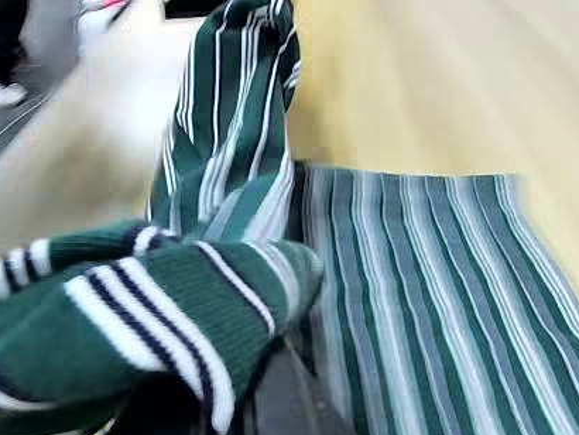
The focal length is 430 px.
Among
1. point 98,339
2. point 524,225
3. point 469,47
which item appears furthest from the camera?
point 469,47

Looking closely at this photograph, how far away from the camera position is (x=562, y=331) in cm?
23.5

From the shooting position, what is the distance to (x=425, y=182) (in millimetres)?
328

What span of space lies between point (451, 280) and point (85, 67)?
0.374 m

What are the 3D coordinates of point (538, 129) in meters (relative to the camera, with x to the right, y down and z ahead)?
(0.210, -0.072, 0.407)

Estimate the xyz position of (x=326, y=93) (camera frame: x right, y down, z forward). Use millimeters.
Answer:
(33, -111, 423)

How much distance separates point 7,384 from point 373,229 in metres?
0.246

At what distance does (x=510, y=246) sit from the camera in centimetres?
28.4

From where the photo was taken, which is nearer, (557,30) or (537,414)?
(537,414)

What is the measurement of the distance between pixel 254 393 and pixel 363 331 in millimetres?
168

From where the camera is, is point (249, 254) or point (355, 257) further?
point (355, 257)

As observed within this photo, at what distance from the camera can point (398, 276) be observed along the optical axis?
0.829ft

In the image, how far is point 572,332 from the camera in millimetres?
235

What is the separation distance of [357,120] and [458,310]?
0.203m

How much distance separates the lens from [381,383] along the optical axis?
0.649 ft

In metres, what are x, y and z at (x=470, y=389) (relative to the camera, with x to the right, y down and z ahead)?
(0.085, 0.081, 0.202)

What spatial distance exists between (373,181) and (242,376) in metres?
0.272

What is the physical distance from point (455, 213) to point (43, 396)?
0.951 ft

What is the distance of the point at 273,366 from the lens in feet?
0.217

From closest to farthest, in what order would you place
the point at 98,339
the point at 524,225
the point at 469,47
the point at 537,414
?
the point at 98,339, the point at 537,414, the point at 524,225, the point at 469,47

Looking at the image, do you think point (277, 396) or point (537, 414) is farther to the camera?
point (537, 414)

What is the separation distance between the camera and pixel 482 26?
58.2 centimetres

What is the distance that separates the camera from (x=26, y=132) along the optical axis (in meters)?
0.328
